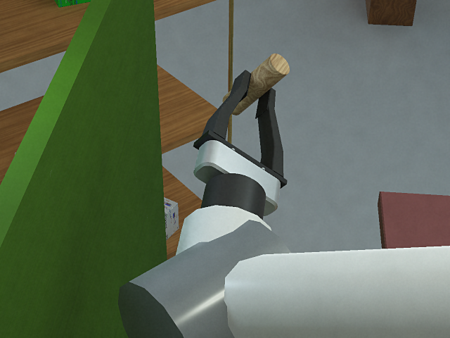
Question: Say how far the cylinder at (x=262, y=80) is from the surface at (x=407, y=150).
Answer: Approximately 1.844 m.

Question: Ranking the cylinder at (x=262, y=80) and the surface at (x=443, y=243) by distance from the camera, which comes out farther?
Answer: I think the surface at (x=443, y=243).

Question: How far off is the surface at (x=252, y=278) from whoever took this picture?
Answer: Looks like 0.561 m.

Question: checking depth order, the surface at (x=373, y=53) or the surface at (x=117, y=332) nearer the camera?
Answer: The surface at (x=117, y=332) is in front.

